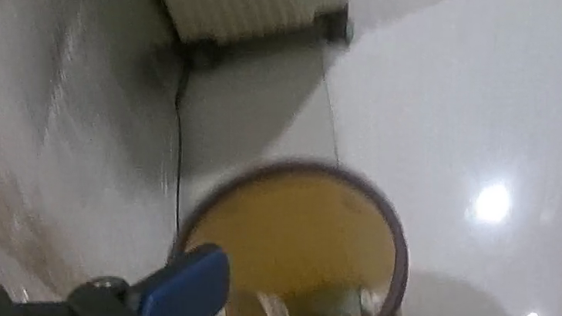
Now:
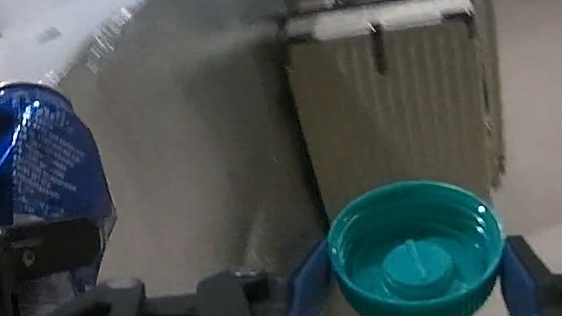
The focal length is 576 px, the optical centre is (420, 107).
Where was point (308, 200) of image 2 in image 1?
[148, 1]
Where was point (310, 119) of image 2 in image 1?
out of view
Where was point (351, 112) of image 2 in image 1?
out of view
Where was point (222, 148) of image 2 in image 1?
out of view
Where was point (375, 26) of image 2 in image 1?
out of view
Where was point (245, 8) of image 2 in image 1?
out of view
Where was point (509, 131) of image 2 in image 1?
out of view
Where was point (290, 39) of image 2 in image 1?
out of view
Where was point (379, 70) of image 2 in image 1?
out of view
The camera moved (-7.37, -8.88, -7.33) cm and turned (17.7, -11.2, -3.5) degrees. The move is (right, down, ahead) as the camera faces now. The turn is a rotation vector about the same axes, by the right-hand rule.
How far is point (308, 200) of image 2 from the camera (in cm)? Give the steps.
In image 1: (148, 1)
Lens distortion: too large to triangulate
Estimated depth ≈ 111.0 cm
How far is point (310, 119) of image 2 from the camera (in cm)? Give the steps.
In image 1: out of view, so can't triangulate
Estimated depth ≈ 105.2 cm
